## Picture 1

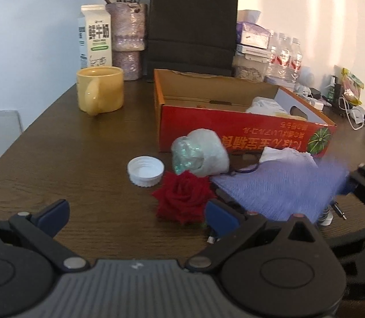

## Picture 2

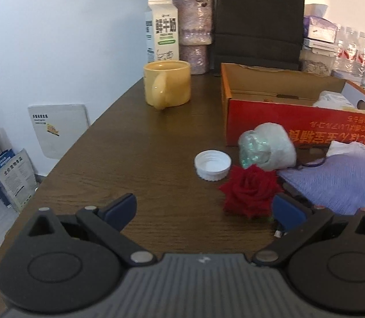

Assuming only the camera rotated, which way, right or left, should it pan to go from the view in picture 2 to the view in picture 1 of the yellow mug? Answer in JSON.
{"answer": "right"}

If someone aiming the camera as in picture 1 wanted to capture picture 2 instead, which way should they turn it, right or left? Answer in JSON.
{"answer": "left"}

